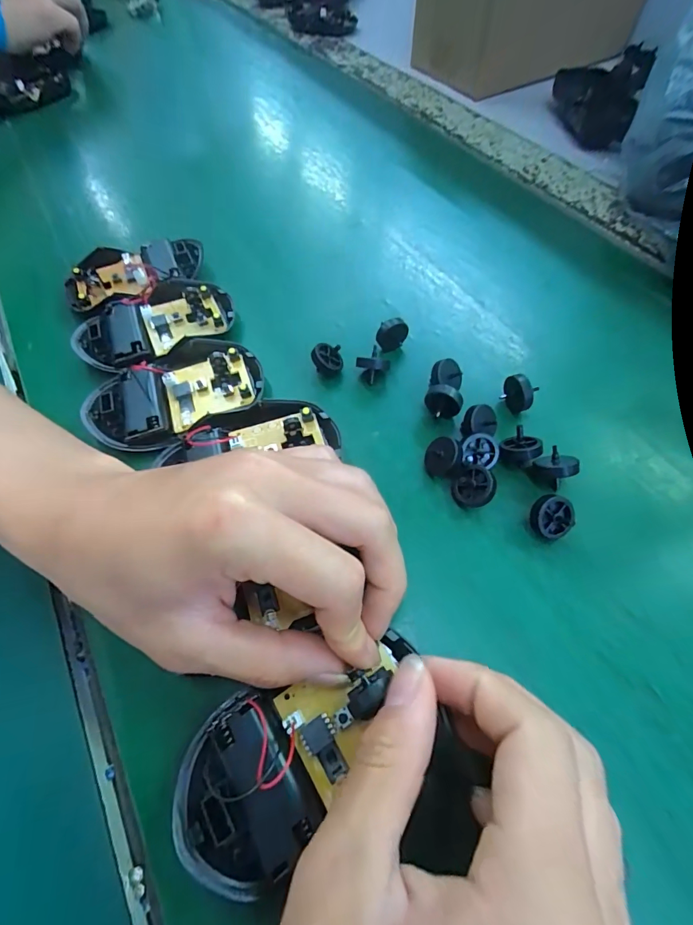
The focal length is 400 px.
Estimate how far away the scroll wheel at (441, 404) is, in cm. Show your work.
Edges: (424, 402), (463, 402)
Physical span ≈ 2.0 cm
Span in pixels = 463 - 424 = 39 px
Depth = focal length × physical span / span in pixels = 400 × 2.0 / 39 = 20.5 cm
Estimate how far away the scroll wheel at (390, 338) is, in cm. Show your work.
Edges: (392, 318), (392, 352)
Physical span ≈ 2.1 cm
Span in pixels = 352 - 318 = 34 px
Depth = focal length × physical span / span in pixels = 400 × 2.1 / 34 = 24.7 cm
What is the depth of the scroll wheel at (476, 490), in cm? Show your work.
Edges: (450, 487), (496, 487)
Physical span ≈ 2.2 cm
Span in pixels = 496 - 450 = 46 px
Depth = focal length × physical span / span in pixels = 400 × 2.2 / 46 = 19.1 cm
